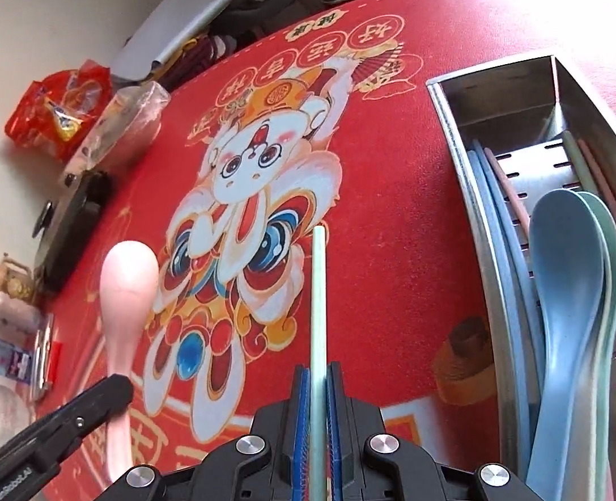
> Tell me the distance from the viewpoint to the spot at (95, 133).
69 cm
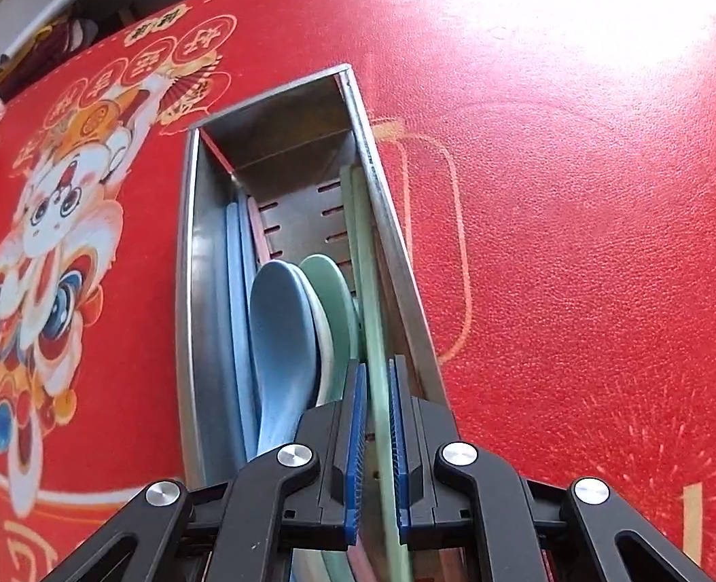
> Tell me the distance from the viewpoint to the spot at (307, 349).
15 cm
